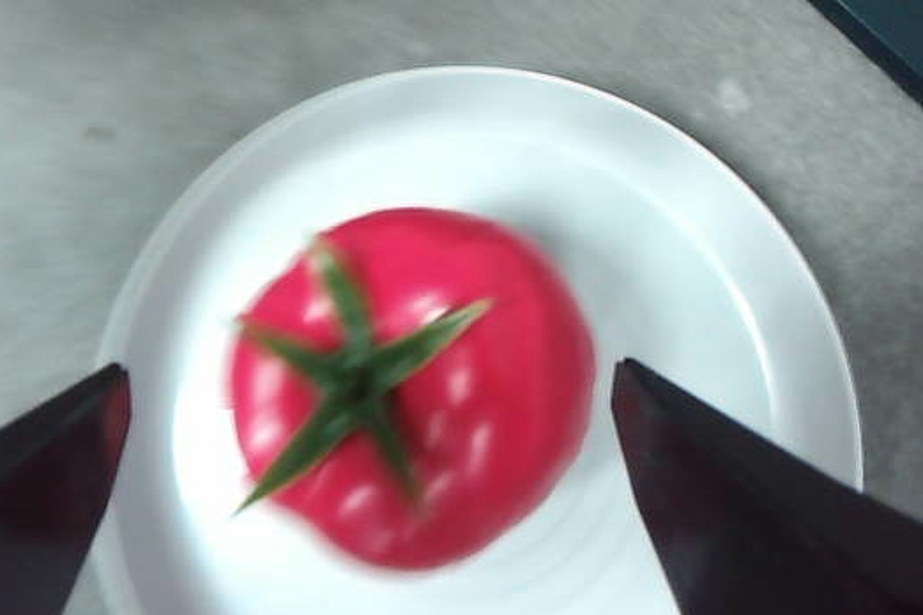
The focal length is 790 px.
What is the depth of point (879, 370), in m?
0.198
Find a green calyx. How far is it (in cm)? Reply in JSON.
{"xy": [354, 375], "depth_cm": 15.2}
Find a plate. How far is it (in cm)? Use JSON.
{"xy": [694, 285], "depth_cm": 20.5}
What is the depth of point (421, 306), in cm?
15.4
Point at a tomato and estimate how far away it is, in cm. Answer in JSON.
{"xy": [414, 462], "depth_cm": 15.0}
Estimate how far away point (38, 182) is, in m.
0.255
